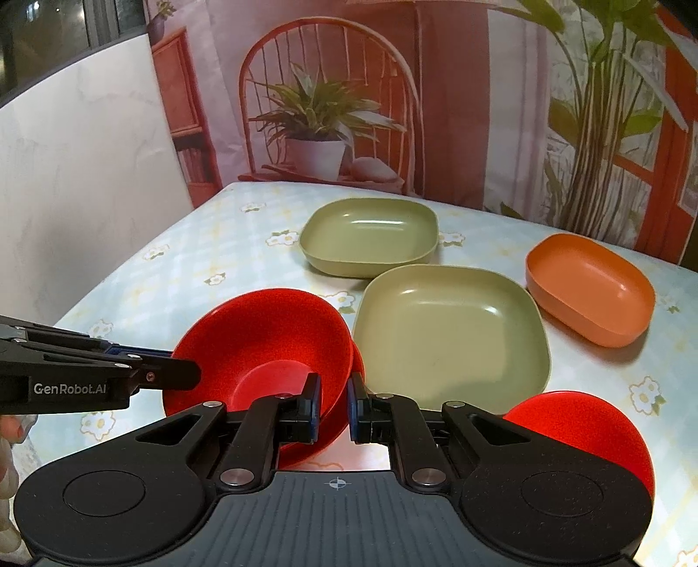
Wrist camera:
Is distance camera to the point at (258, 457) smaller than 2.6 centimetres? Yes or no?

no

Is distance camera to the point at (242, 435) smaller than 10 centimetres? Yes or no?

yes

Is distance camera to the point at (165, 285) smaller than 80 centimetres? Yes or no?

yes

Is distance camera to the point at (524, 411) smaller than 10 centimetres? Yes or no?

no

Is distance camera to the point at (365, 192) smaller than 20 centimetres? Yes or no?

no

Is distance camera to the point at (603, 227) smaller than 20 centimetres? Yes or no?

no

